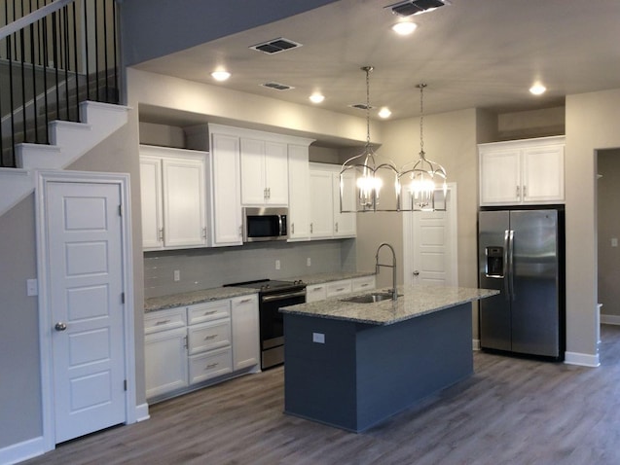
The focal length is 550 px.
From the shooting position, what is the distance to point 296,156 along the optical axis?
262 inches

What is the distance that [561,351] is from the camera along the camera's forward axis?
6.13 m

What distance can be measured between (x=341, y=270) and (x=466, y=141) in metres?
2.51

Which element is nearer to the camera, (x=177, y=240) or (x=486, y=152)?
(x=177, y=240)

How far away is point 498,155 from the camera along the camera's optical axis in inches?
256

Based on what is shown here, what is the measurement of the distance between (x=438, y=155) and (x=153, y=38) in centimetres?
385

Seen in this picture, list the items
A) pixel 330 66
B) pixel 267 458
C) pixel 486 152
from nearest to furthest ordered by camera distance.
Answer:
pixel 267 458, pixel 330 66, pixel 486 152

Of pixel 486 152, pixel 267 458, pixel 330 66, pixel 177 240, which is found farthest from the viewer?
pixel 486 152

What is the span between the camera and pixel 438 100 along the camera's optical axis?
6.07 m

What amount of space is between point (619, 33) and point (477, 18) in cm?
116

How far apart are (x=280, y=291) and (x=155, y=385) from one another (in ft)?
5.74

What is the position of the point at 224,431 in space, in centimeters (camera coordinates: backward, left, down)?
(-435, 68, 157)

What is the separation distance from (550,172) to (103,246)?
15.5 ft

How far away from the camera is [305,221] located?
6.82m

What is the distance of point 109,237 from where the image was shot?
14.5ft

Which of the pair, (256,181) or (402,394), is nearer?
(402,394)

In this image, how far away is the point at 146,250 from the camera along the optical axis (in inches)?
203

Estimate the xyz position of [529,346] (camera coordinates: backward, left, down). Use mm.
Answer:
(-6213, -2476, 1287)

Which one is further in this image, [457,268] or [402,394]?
[457,268]

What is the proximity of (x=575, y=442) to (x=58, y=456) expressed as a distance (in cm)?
373

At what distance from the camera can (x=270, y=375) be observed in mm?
5883

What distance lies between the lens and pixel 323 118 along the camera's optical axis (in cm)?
652

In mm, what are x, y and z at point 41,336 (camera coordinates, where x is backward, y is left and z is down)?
(-3992, 1942, 749)
